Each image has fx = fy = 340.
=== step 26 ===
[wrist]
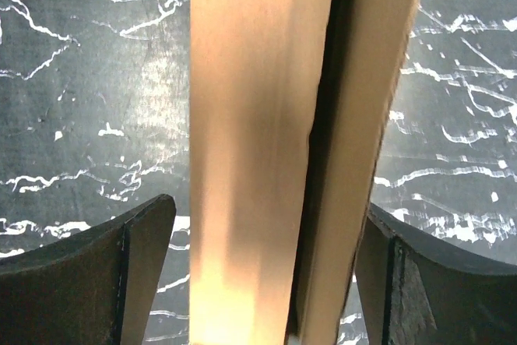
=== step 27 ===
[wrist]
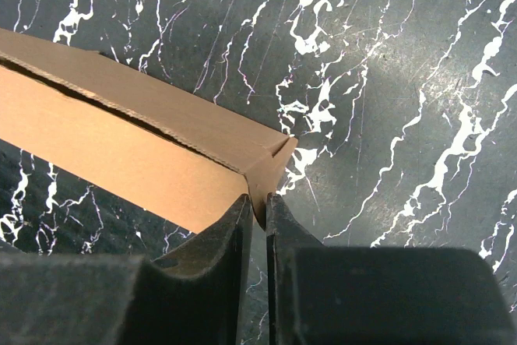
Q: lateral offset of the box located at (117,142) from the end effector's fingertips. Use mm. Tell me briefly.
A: Roughly 77 mm left for the box located at (117,142).
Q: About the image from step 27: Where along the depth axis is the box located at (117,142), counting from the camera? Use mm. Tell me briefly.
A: 182 mm or so.
